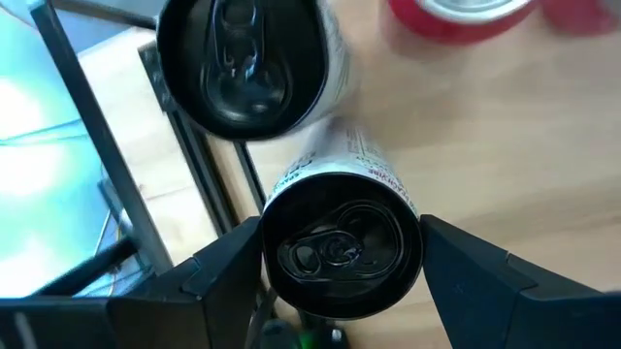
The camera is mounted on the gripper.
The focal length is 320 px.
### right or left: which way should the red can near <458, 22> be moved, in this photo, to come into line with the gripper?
left

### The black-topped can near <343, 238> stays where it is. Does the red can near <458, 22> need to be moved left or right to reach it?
left

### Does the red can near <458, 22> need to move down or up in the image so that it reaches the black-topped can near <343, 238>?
down

